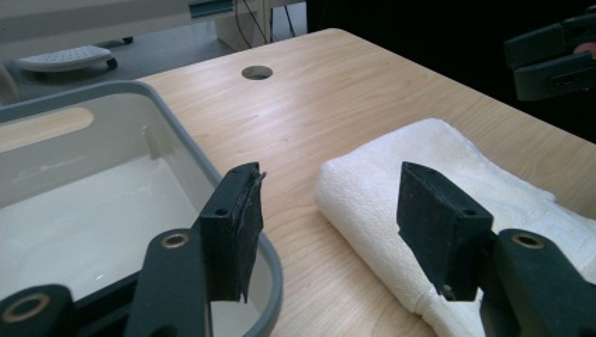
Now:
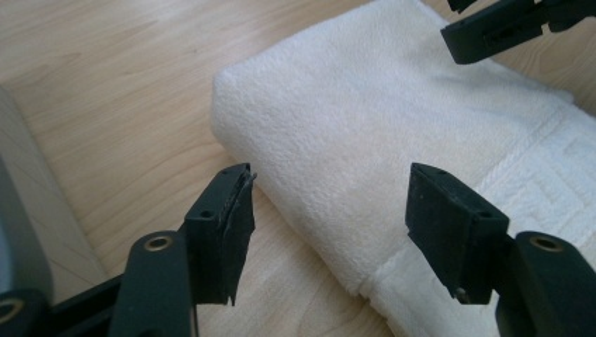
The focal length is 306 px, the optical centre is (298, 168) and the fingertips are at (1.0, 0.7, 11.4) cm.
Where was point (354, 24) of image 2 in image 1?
[407, 138]
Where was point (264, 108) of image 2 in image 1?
[357, 189]
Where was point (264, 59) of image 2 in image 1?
[354, 158]
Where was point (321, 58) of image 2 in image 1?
[389, 160]
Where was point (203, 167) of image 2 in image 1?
[300, 222]
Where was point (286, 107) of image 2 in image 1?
[371, 189]
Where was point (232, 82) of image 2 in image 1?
[334, 170]
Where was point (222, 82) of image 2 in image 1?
[328, 169]
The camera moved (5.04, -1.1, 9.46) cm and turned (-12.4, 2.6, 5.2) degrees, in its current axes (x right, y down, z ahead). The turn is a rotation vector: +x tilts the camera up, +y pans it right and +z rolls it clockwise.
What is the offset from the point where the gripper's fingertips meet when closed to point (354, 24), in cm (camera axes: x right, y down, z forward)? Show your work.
Same point in image 1: (407, 138)
Lens distortion: small
Without the rotation = (407, 138) rotated by (12.4, -2.6, -5.2) degrees = (390, 60)
Shift in x = 390 - 354 = 36 px
Pixels from centre = 390 - 298 = 92 px
Depth = (focal length * move right - pixels from centre * move ahead) / shift = (306 * 5.04 - 92 * 9.46) / 36 = (1542.24 - 870.32) / 36 = 671.92 / 36 = 18.7 cm
Right of the camera = (x - centre x) * depth / focal length = (354 - 298) * 18.7 / 306 = 3.4 cm
Down from the camera = (y - centre y) * depth / focal length = (24 - 168) * 18.7 / 306 = -8.8 cm
From the fingertips = (right, down, depth) - fingertips = (3.4, -8.8, 18.7) - (1.0, 0.7, 11.4) = (2.4, -9.5, 7.3) cm
Is that point where the fingertips would close? no
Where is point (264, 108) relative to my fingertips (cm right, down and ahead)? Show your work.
Same point in image 1: (357, 189)
Lens distortion: small
Without the rotation = (357, 189) rotated by (12.4, -2.6, -5.2) degrees = (342, 118)
Shift in x = 342 - 264 = 78 px
Pixels from centre = 342 - 298 = 44 px
Depth = (focal length * move right - pixels from centre * move ahead) / shift = (306 * 5.04 - 44 * 9.46) / 78 = (1542.24 - 416.24) / 78 = 1126 / 78 = 14.4 cm
Right of the camera = (x - centre x) * depth / focal length = (264 - 298) * 14.4 / 306 = -1.6 cm
Down from the camera = (y - centre y) * depth / focal length = (108 - 168) * 14.4 / 306 = -2.8 cm
From the fingertips = (right, down, depth) - fingertips = (-1.6, -2.8, 14.4) - (1.0, 0.7, 11.4) = (-2.6, -3.5, 3.0) cm
Is that point where the fingertips would close? no
